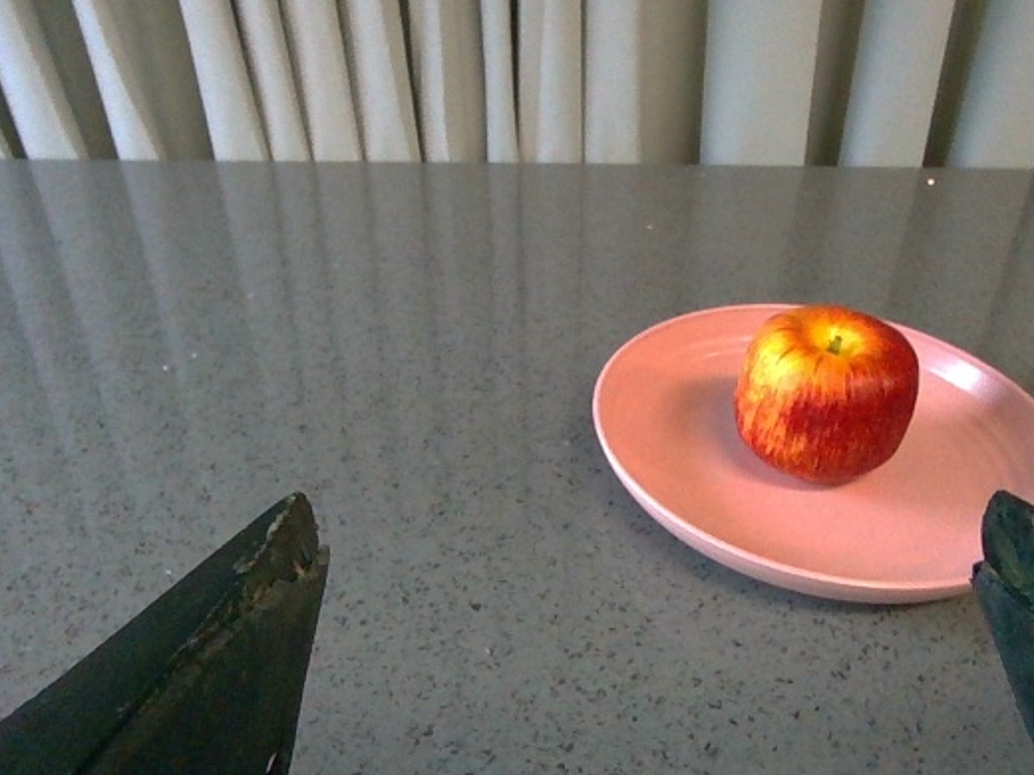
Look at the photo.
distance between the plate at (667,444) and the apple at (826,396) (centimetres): 8.0
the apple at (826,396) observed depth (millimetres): 294
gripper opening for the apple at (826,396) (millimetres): 67
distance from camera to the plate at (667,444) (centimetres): 35.0
